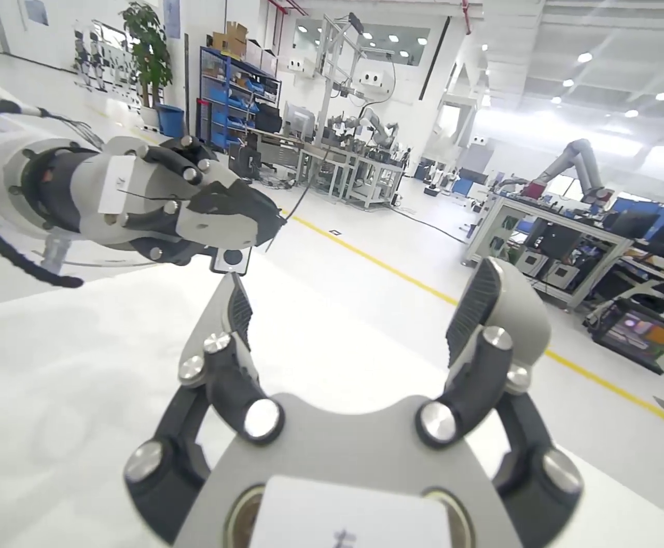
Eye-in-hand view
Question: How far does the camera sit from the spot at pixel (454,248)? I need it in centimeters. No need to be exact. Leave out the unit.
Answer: 351

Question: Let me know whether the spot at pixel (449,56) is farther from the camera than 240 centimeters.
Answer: Yes

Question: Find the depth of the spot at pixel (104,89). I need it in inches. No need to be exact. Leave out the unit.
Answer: 168

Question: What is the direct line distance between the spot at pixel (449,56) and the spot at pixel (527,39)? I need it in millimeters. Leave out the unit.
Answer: 1497

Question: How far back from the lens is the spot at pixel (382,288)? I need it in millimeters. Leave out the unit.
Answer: 1986

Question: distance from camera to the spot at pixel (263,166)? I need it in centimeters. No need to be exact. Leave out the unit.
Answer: 416

